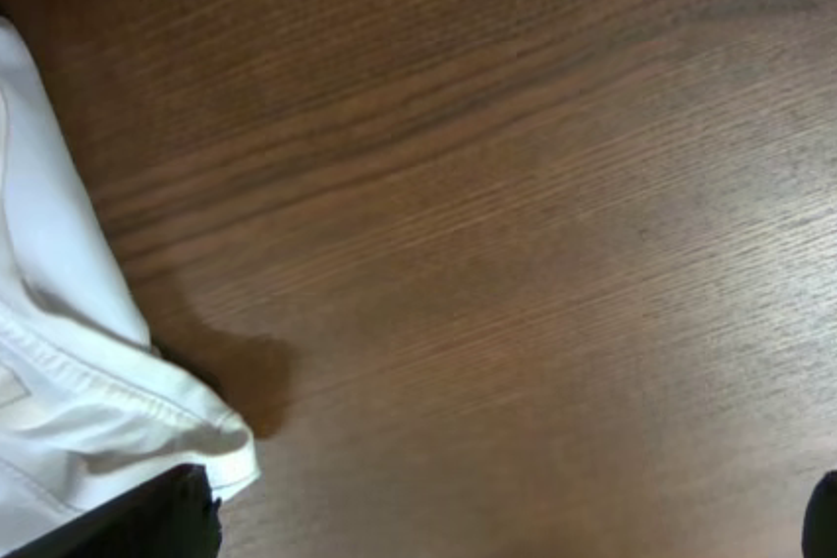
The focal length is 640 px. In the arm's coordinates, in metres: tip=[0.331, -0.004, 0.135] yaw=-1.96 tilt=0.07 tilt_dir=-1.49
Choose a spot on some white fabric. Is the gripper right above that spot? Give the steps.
White fabric: pixel (42, 415)
Going straight down, the gripper lands at: (488, 208)
Offset right in the image ≈ -0.166 m
Offset up in the image ≈ -0.073 m
Image right, in the arm's axes = (cos(yaw), sin(yaw)) = (cos(-1.96), sin(-1.96)) = (-0.379, -0.925)
Image up, in the arm's axes = (-sin(yaw), cos(yaw)) = (0.925, -0.379)
Move = offset right × image right + offset up × image up = -0.166 × (-0.379, -0.925) + (-0.073) × (0.925, -0.379) = (-0.005, 0.181) m
Goal = tip + move = (0.331, -0.004) + (-0.005, 0.181) = (0.326, 0.177) m
Length of the move = √((-0.005)² + 0.181²) = 0.181 m
Lined up (within 0.02 m)? 0.181 ≥ 0.02, so no
